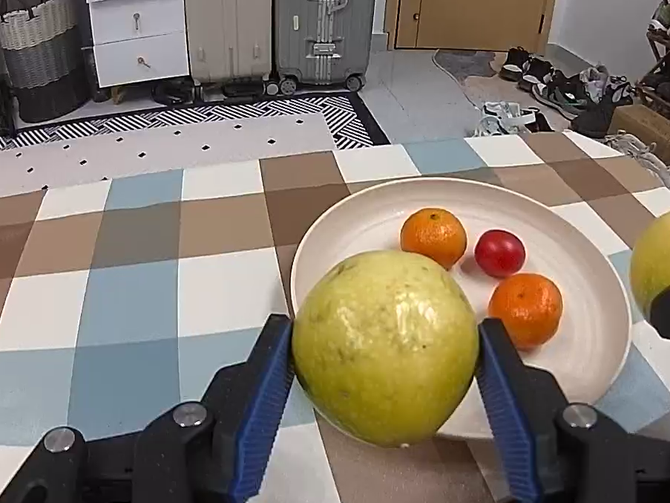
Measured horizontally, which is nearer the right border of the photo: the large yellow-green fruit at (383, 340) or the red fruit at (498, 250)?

The red fruit

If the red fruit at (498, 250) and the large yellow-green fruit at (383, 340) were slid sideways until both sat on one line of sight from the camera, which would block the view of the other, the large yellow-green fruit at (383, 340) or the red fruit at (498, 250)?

The large yellow-green fruit

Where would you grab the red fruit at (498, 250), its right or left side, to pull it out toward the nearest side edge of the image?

Right

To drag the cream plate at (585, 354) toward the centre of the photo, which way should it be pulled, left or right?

Left

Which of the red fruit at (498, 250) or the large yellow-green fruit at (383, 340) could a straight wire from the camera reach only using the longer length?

The red fruit

